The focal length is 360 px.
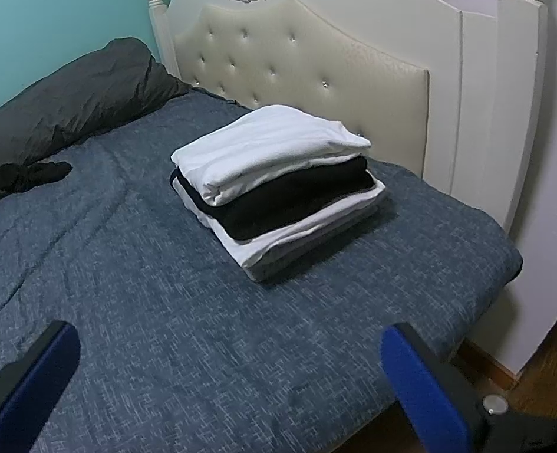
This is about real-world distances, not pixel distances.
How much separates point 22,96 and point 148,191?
2.422 ft

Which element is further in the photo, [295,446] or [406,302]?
[406,302]

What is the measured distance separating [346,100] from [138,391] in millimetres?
654

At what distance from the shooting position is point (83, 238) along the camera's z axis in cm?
67.1

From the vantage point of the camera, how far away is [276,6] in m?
0.73

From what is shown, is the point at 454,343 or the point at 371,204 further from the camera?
the point at 371,204

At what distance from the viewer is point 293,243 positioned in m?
0.49

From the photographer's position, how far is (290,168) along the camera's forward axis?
46.2 cm

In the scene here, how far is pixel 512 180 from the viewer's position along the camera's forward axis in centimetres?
46.1

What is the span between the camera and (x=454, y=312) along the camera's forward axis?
0.43 m

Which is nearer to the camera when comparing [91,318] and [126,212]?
[91,318]

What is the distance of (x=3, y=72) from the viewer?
0.97 metres

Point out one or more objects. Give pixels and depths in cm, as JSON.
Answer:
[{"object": "blue-covered bed", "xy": [172, 347], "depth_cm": 46.3}, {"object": "grey duvet", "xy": [67, 99], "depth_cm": 99.7}]

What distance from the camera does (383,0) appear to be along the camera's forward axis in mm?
543

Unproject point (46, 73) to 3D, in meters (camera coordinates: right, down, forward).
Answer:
(-0.869, -0.591, 1.087)

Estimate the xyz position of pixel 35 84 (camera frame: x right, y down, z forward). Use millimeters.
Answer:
(-868, -521, 1026)

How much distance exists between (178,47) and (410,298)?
1.15 meters

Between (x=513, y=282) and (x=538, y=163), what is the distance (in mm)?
281
